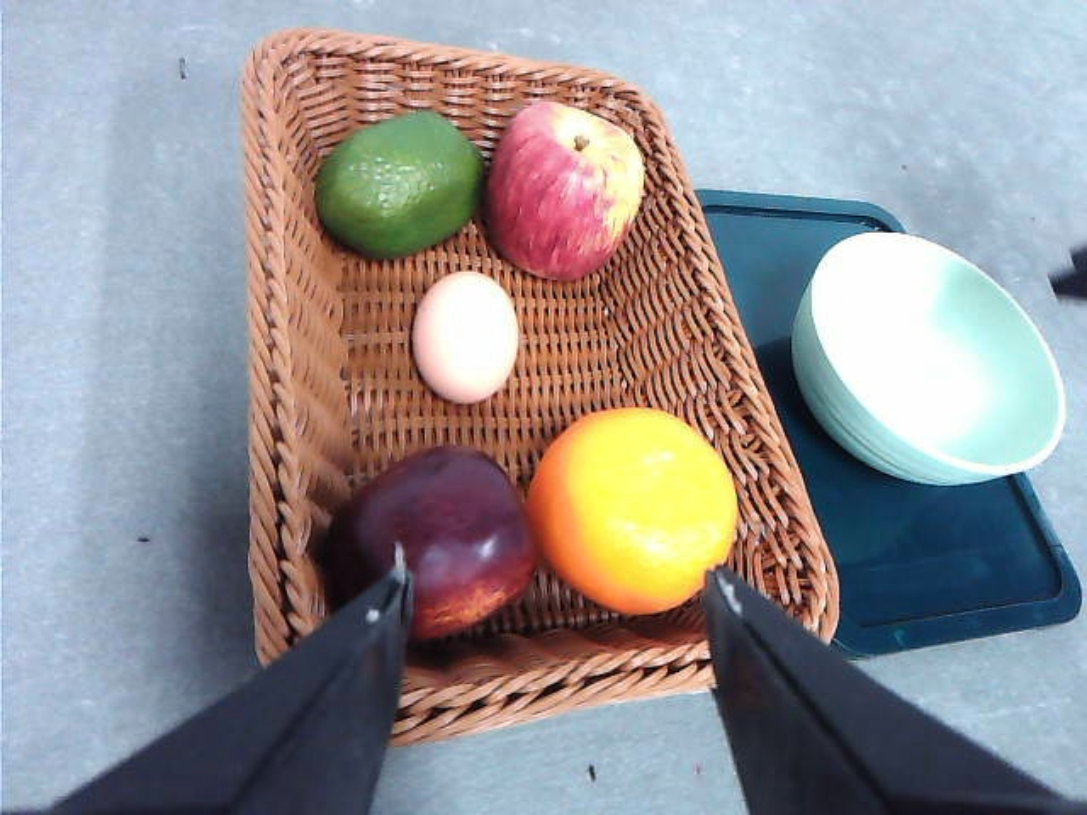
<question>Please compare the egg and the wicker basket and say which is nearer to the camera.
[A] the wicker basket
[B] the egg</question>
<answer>B</answer>
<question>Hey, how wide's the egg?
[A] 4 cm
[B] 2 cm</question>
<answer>A</answer>
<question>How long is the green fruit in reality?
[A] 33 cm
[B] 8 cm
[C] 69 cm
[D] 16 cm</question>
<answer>B</answer>
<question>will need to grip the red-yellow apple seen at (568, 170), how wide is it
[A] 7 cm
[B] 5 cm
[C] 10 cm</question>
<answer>A</answer>
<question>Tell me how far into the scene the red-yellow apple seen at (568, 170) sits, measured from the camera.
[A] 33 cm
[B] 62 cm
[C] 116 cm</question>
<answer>A</answer>
